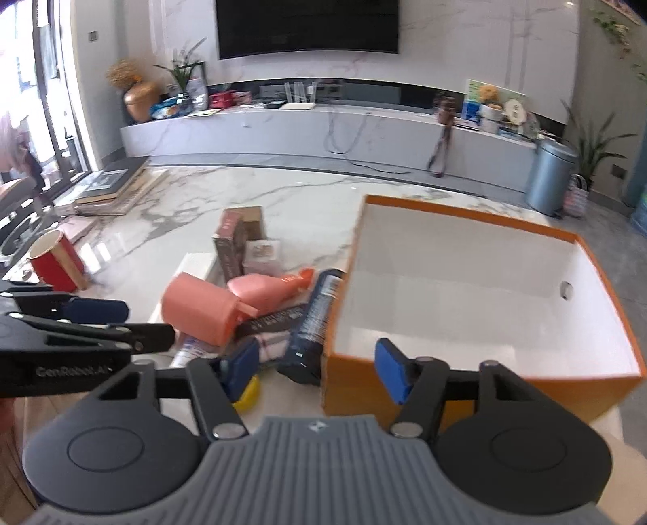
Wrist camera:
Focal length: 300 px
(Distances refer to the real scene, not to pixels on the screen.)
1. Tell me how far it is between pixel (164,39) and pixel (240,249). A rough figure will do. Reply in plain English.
My estimate is 2.5 meters.
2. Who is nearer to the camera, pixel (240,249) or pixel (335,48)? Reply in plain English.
Closer: pixel (240,249)
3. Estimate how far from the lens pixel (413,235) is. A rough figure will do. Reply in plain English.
Pixel (413,235) sits about 0.4 meters away.
